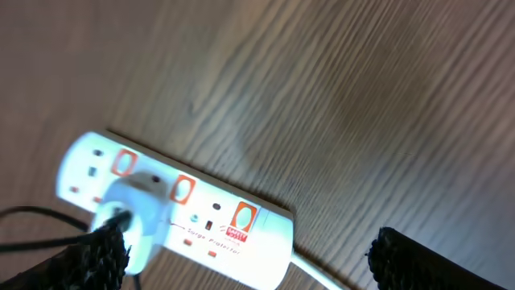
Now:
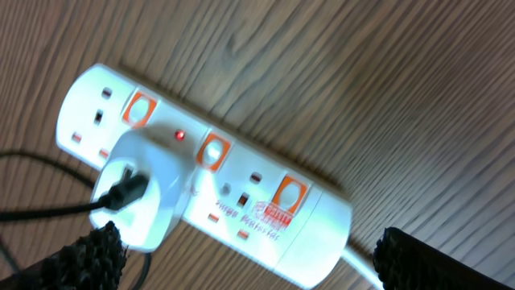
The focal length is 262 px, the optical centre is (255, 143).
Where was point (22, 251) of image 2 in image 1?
out of view
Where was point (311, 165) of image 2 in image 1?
[261, 192]
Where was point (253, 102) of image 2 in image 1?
[211, 149]
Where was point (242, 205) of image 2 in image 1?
[208, 230]
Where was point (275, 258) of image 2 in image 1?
[239, 269]
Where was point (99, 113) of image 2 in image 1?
[92, 169]
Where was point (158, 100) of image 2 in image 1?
[139, 154]
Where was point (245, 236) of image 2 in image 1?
[214, 255]
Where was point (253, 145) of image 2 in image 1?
[213, 181]
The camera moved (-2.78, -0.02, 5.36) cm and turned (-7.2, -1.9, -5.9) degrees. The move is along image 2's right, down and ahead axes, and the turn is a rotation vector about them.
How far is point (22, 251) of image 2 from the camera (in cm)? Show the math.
Match in image 1: out of view, so can't triangulate
Depth ≈ 24.7 cm
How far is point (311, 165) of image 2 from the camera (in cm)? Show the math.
Match in image 1: (261, 192)
Lens distortion: small
Without the rotation = (261, 192) rotated by (7.2, 1.9, 5.9) degrees = (266, 159)
Parallax in x = 266 - 311 = -45 px
Pixels from centre = 266 - 255 = 11 px
Depth = (focal length * move right - pixels from centre * move ahead) / parallax = (262 * (-2.78) - 11 * 5.36) / (-45) = (-728.36 - 58.96) / (-45) = -787.32 / (-45) = 17.5 cm
